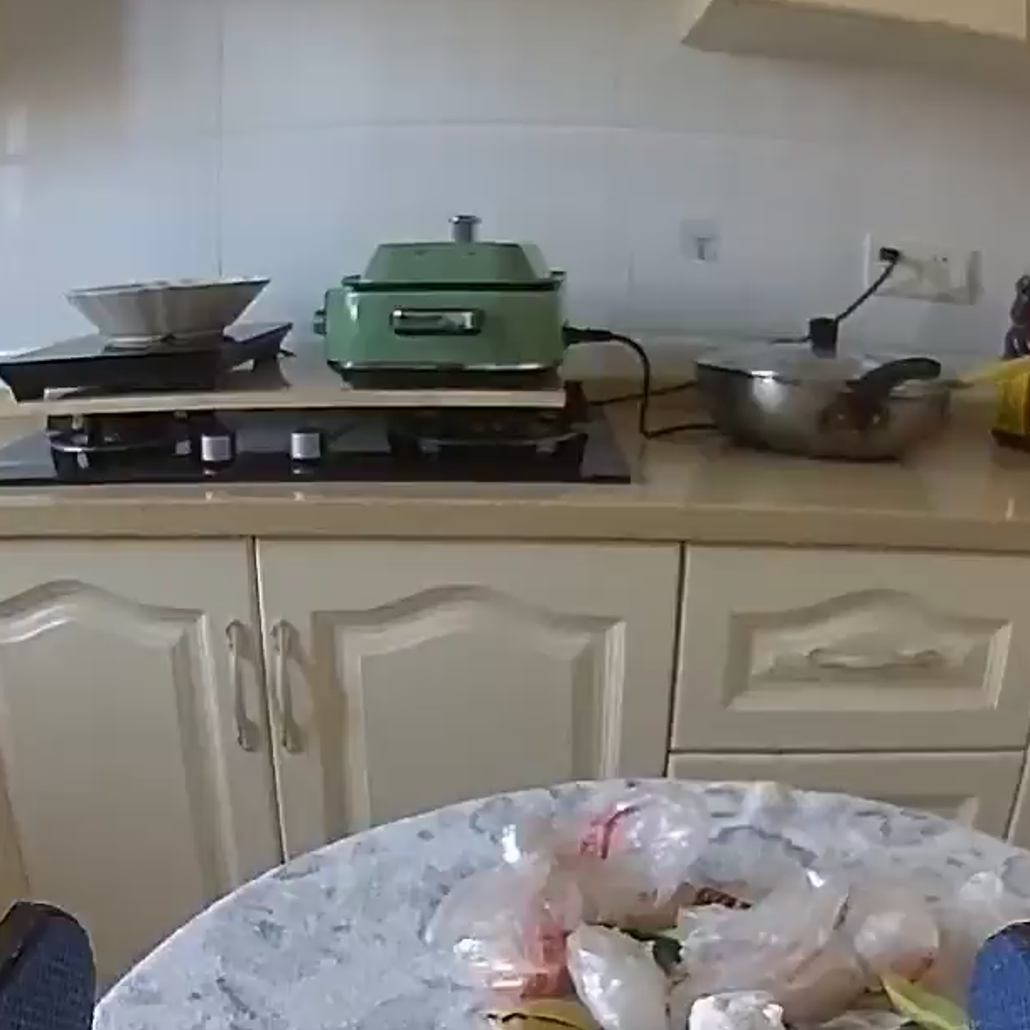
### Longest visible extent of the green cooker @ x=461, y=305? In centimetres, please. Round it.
24cm

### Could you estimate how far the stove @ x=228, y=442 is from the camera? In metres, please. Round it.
1.05m

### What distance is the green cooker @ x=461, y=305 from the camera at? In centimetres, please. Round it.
98cm

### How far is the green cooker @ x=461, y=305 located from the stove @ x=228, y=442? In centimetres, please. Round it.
28cm

